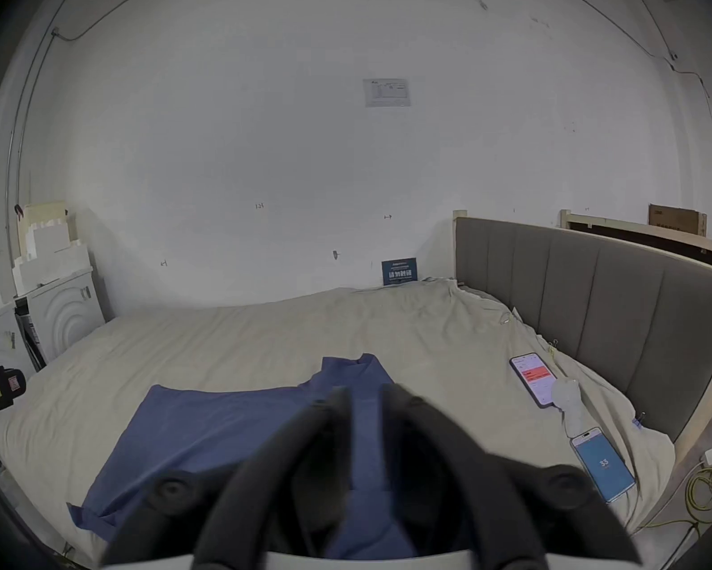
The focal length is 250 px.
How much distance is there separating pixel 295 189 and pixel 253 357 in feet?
2.57

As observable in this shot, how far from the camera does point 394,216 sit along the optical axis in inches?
46.76

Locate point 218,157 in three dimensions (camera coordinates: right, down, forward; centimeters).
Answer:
(-69.1, -62.4, 104.5)

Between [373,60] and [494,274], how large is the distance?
117.2 centimetres

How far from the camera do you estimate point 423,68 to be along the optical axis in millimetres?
963

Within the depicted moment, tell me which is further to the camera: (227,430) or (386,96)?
(386,96)

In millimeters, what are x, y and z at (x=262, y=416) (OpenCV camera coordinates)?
(-200, 276, 470)

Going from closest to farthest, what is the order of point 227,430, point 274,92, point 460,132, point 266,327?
point 227,430, point 266,327, point 274,92, point 460,132

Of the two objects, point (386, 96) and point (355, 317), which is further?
point (386, 96)

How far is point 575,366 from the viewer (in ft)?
1.28

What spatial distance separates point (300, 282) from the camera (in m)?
1.25

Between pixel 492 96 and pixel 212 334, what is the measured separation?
1.80m

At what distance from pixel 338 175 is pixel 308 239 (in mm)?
334

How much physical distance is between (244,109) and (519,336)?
1.47 meters

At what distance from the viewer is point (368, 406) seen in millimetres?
479

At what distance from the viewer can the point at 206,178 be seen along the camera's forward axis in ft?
3.51

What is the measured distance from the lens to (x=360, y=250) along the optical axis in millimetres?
1225

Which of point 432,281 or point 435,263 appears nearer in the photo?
point 432,281

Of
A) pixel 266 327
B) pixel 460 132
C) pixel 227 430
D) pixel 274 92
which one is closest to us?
pixel 227 430

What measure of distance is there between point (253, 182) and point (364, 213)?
1.843 ft

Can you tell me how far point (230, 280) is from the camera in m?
1.22

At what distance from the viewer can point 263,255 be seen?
1201mm

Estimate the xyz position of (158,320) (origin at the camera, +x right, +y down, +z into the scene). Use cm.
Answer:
(-100.8, 18.6, 103.8)
